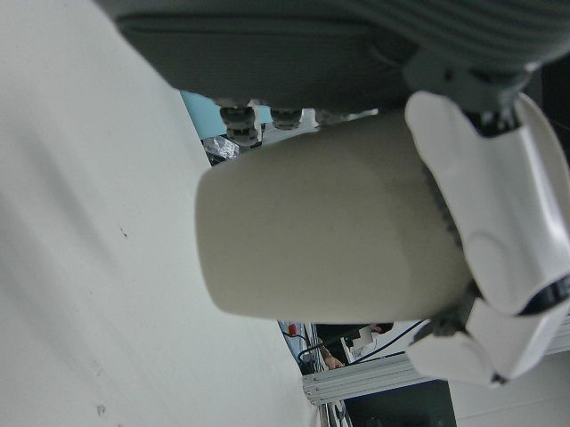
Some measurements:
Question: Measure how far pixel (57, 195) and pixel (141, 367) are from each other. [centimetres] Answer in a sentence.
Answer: The distance from pixel (57, 195) to pixel (141, 367) is 14.6cm.

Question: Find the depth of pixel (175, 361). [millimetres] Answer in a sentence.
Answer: The range from the camera to pixel (175, 361) is 377mm.

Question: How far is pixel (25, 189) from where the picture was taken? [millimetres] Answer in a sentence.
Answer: Looking through the camera, pixel (25, 189) is about 254mm away.

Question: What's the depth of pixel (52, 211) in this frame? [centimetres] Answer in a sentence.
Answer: The z-distance from the camera to pixel (52, 211) is 27.2cm.

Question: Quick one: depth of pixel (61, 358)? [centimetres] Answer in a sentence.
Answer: Relative to the camera, pixel (61, 358) sits at a depth of 24.5cm.

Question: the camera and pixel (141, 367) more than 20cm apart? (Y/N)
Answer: Y.

